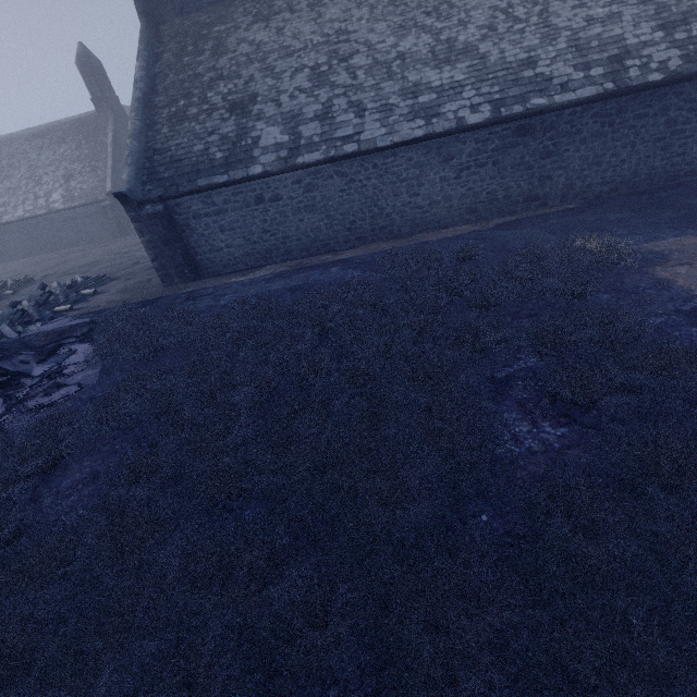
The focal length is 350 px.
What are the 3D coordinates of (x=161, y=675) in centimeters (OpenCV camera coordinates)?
(-139, 243, 259)

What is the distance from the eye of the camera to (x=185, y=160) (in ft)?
37.7

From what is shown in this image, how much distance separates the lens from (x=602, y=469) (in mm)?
3230

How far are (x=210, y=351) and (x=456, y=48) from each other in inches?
469

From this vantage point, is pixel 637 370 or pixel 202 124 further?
pixel 202 124

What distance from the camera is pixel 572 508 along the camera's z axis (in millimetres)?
3055

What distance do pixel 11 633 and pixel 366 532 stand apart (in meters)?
3.19

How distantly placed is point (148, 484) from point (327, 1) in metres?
16.2

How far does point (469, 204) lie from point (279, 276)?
6655mm

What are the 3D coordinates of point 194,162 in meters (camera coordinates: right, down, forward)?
(-5.05, -6.08, 11.41)

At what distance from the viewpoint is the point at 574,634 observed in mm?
2244

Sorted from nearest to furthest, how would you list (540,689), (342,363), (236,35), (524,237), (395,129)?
(540,689), (342,363), (524,237), (395,129), (236,35)

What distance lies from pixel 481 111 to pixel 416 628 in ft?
40.2

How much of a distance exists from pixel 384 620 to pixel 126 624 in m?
2.16

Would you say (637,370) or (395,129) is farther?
(395,129)

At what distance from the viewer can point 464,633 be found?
2469 millimetres

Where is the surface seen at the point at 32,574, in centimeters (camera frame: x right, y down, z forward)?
(-323, 231, 356)

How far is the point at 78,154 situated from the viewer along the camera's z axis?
2803 cm

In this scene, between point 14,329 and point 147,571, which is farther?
point 14,329

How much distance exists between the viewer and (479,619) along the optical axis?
2.53 m

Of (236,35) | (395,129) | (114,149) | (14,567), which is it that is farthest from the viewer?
(114,149)

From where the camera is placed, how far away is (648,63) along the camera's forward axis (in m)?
9.71

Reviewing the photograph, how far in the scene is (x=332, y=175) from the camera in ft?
36.2
